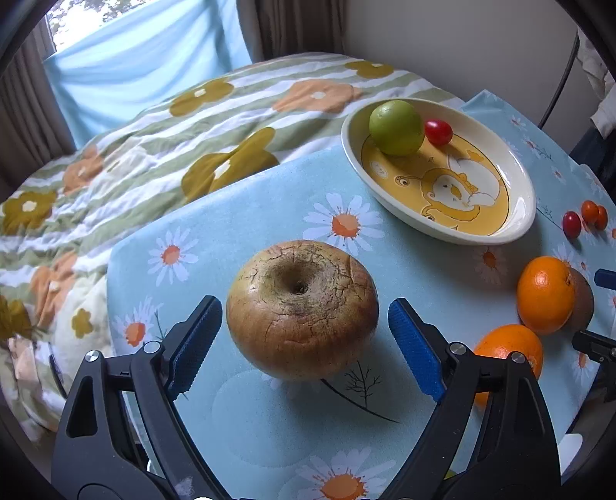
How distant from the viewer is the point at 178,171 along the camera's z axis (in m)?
0.525

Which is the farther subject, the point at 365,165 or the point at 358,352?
the point at 365,165

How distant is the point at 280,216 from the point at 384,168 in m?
0.103

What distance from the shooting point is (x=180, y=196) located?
0.481 m

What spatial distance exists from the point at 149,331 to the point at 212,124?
648 mm

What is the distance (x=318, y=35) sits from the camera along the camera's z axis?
3.354ft

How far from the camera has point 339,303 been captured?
8.9 cm

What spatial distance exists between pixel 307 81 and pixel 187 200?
1.952 ft

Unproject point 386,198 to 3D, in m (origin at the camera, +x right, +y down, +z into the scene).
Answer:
(0.052, -0.023, 0.146)

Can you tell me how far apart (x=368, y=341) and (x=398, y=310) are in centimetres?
2.0

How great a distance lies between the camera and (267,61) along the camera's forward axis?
2.930 feet

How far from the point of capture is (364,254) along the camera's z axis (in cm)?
16.6

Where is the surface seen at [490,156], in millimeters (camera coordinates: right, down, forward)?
(210, -90, 200)

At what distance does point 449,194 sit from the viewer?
182 millimetres

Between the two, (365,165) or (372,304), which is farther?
(365,165)

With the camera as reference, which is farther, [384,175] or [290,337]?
[384,175]

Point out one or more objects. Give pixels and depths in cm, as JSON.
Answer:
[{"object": "cracked apple", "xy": [302, 309], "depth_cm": 8.7}]

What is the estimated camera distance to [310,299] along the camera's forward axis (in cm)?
9.1
